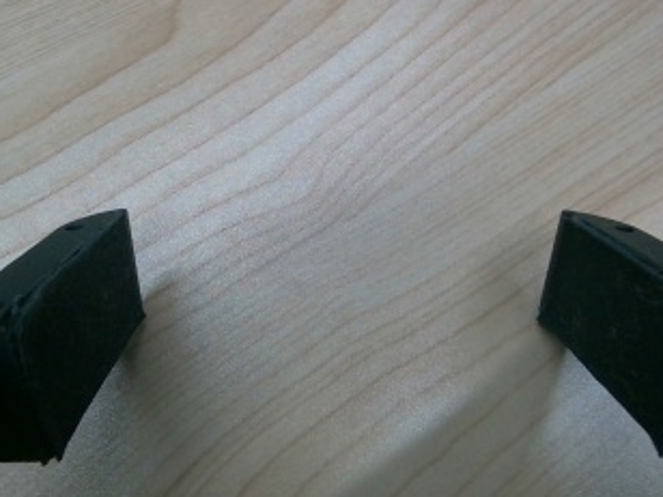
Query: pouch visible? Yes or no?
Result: No
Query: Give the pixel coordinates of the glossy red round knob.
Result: I can't answer that: there isn't a glossy red round knob in the photo.
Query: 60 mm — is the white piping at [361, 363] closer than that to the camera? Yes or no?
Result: I don't see any white piping in this image.
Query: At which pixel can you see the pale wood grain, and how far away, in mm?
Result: [330, 209], 110 mm
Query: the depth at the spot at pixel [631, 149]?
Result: Roughly 121 mm
